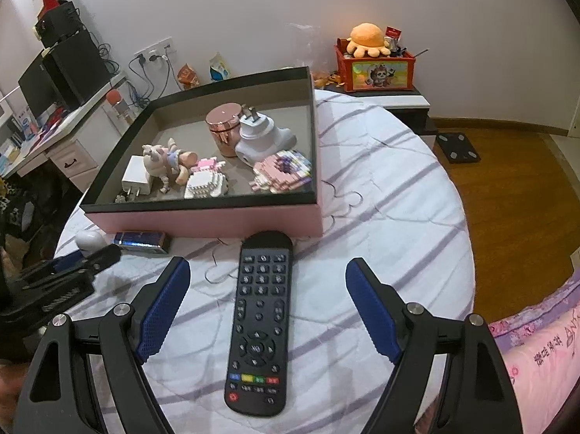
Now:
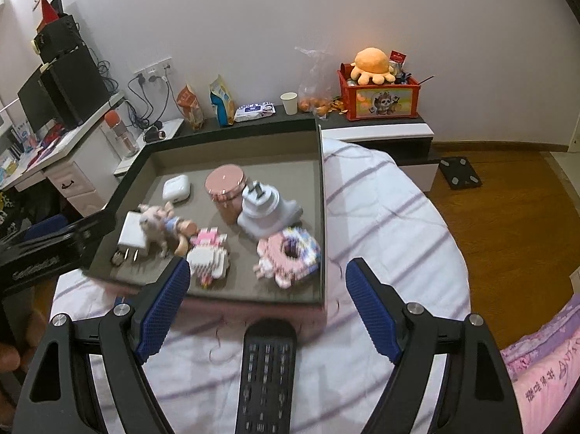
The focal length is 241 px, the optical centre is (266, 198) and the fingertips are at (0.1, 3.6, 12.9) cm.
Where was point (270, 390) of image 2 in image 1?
[266, 303]
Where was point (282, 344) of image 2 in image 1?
[277, 254]
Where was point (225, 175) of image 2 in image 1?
[224, 111]
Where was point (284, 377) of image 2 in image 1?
[280, 287]
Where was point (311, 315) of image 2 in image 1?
[307, 225]
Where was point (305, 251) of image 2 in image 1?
[299, 166]
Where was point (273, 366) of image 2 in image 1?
[269, 276]
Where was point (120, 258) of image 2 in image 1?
[122, 198]
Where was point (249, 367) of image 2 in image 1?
[245, 279]
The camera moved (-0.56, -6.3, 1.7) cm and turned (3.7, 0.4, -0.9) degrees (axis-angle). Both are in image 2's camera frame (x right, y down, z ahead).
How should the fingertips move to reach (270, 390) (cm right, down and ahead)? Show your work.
In image 1: (266, 303)
Lens distortion: too large to triangulate
Depth ≈ 14.6 cm
Right of the camera ≈ 0.3 cm
Down from the camera ≈ 15.2 cm
From the fingertips = (right, down, depth) − fingertips = (0.3, 15.2, 14.6) − (0.1, 3.6, 12.9) = (0.2, 11.6, 1.7) cm
Would closing now pinch that exact spot? no
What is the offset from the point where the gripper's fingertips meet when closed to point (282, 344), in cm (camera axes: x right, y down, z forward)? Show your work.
In image 1: (277, 254)
Lens distortion: too large to triangulate
Depth ≈ 17.2 cm
Right of the camera ≈ 1.3 cm
Down from the camera ≈ 12.0 cm
From the fingertips = (right, down, depth) − fingertips = (1.3, 12.0, 17.2) − (0.1, 3.6, 12.9) = (1.2, 8.4, 4.3) cm
Would closing now pinch that exact spot? no
